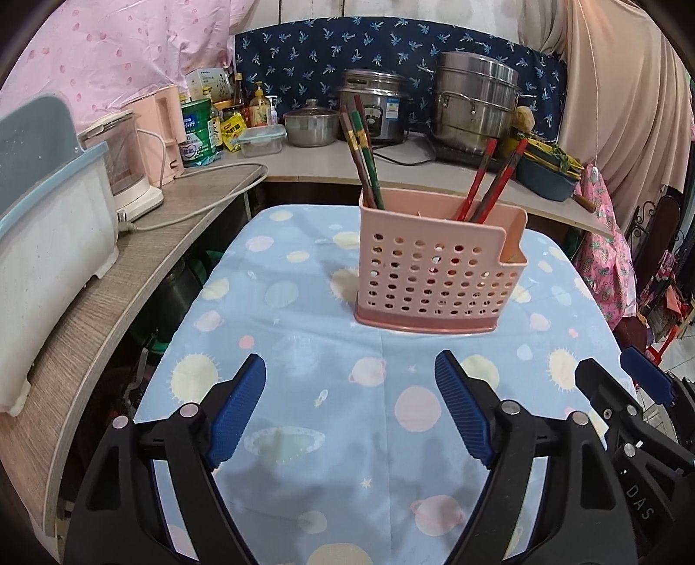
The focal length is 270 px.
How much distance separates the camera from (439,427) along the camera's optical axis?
0.220 metres

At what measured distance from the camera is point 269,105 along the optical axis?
0.820 meters

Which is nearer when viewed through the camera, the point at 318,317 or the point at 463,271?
the point at 463,271

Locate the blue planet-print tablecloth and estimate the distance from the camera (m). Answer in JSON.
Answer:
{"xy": [304, 348], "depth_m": 0.287}

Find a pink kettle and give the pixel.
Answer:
(159, 131)

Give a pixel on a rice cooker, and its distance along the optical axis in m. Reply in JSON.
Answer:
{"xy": [376, 111], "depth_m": 0.708}

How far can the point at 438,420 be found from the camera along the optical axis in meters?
0.225

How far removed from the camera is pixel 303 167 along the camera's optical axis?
2.041 ft

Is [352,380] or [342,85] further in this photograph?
[342,85]

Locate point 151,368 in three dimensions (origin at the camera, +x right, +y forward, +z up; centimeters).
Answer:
(-40.7, 42.0, -17.9)

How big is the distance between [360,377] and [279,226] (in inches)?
12.81

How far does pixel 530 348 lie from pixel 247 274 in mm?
408

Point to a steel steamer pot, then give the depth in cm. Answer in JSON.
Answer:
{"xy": [476, 104], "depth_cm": 56.3}

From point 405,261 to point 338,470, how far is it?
20.3cm

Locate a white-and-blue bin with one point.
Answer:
[48,209]

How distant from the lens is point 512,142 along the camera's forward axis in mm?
706

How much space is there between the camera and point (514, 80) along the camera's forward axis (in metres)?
0.502

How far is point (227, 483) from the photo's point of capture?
0.560ft

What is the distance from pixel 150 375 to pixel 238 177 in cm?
45.9

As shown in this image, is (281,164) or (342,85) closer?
(281,164)

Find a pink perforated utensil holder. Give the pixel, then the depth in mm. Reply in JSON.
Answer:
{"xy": [439, 278], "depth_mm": 255}

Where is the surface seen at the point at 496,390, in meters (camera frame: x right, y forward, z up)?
(0.161, 0.242, -0.119)

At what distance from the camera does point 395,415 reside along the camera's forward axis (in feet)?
0.759
